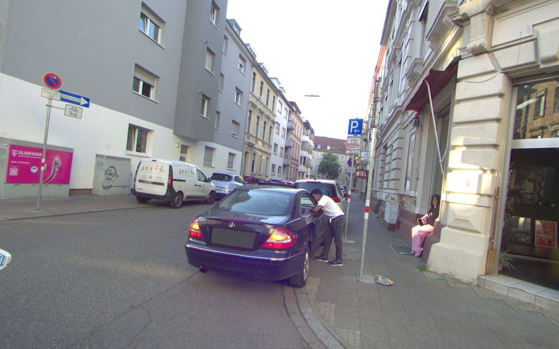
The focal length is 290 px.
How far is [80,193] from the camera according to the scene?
36.1ft

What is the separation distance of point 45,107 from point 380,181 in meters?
16.0

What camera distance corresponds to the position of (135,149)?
13813 millimetres

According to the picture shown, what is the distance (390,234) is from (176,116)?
1257cm

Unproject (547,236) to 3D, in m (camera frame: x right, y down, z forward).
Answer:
(7.68, 1.50, 8.27)

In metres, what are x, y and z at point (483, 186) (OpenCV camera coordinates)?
(3.45, 0.07, 4.89)

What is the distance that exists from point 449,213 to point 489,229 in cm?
64

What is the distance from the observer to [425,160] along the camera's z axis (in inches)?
316

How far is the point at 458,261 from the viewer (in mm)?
5018

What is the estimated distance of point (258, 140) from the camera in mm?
30923

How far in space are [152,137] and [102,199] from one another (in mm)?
4705

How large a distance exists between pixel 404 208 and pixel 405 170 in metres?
1.39

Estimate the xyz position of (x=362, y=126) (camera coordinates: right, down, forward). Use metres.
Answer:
(2.13, -1.40, 7.49)

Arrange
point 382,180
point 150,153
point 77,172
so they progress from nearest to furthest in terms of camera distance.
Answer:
point 77,172 < point 150,153 < point 382,180

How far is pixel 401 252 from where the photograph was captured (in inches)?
275

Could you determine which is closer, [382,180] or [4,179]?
[4,179]

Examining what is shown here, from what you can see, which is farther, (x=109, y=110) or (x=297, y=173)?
(x=297, y=173)

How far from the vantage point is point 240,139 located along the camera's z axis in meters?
25.8

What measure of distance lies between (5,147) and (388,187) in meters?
14.2

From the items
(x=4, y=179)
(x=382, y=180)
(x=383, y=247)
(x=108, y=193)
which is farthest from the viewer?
(x=382, y=180)

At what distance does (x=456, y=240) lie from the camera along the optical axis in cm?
518

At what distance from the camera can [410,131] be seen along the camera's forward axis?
34.0 feet

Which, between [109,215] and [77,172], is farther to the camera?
[77,172]
